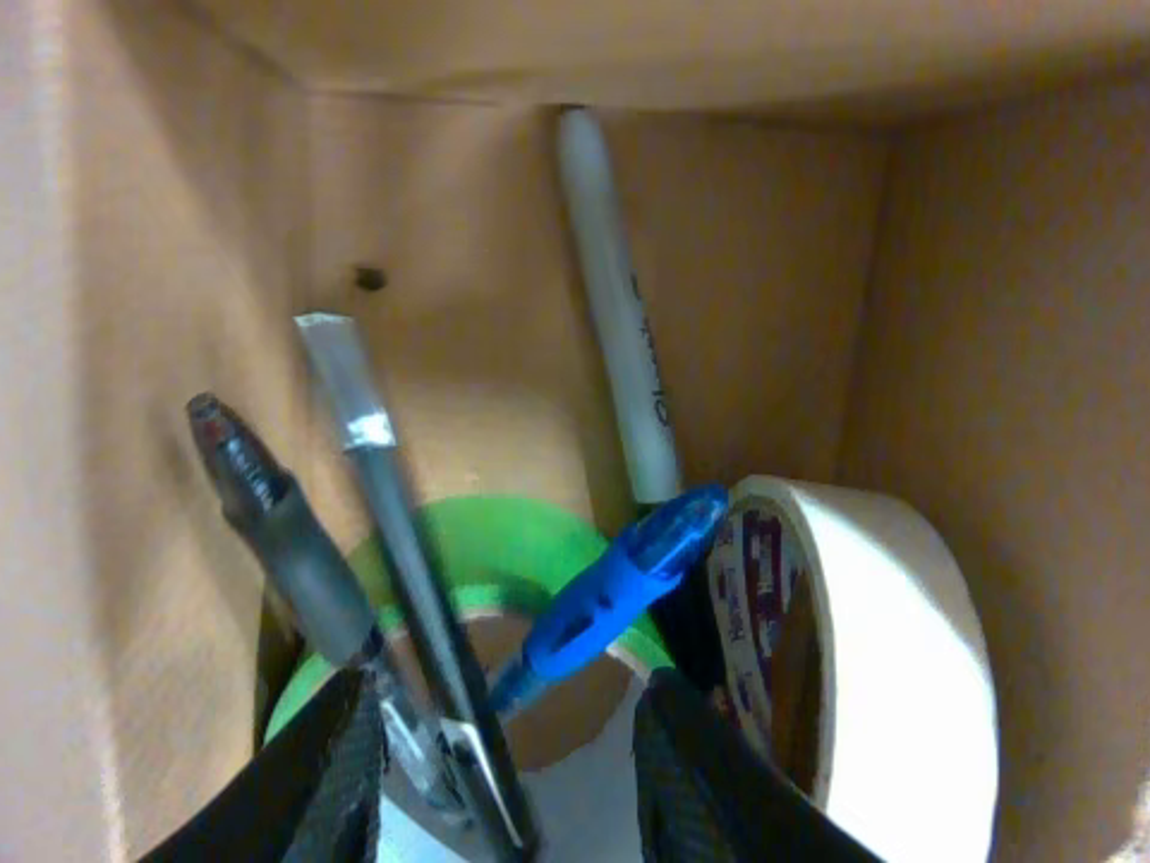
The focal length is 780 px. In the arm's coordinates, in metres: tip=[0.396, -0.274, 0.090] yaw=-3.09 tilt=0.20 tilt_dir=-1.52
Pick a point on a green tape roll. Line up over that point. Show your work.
Green tape roll: pixel (513, 547)
Where the gripper would land: (520, 474)
Offset right in the image ≈ -0.001 m
Offset up in the image ≈ -0.008 m
Image right, in the arm's axes = (cos(yaw), sin(yaw)) = (cos(-3.09), sin(-3.09)) = (-0.999, -0.052)
Image up, in the arm's axes = (-sin(yaw), cos(yaw)) = (0.052, -0.999)
Move = offset right × image right + offset up × image up = -0.001 × (-0.999, -0.052) + (-0.008) × (0.052, -0.999) = (0.001, 0.008) m
Goal = tip + move = (0.396, -0.274) + (0.001, 0.008) = (0.397, -0.266) m
Length of the move = √(0.001² + 0.008²) = 0.008 m
Already lined up (within 0.02 m)? 0.008 < 0.02, so yes
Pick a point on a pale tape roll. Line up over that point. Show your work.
Pale tape roll: pixel (909, 696)
Where the gripper would land: (520, 474)
Offset right in the image ≈ 0.057 m
Offset up in the image ≈ -0.008 m
Image right, in the arm's axes = (cos(yaw), sin(yaw)) = (cos(-3.09), sin(-3.09)) = (-0.999, -0.052)
Image up, in the arm's axes = (-sin(yaw), cos(yaw)) = (0.052, -0.999)
Move = offset right × image right + offset up × image up = 0.057 × (-0.999, -0.052) + (-0.008) × (0.052, -0.999) = (-0.057, 0.005) m
Goal = tip + move = (0.396, -0.274) + (-0.057, 0.005) = (0.339, -0.269) m
Length of the move = √((-0.057)² + 0.005²) = 0.057 m
Already lined up (within 0.02 m)? 0.057 ≥ 0.02, so no
